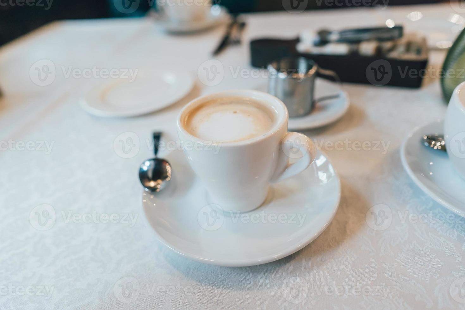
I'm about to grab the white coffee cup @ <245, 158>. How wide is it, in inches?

3.7

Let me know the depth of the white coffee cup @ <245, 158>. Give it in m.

0.284

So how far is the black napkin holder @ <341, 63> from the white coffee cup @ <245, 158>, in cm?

27.0

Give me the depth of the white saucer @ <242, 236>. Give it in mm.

297

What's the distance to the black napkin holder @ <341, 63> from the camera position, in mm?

494

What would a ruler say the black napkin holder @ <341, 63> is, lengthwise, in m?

0.215

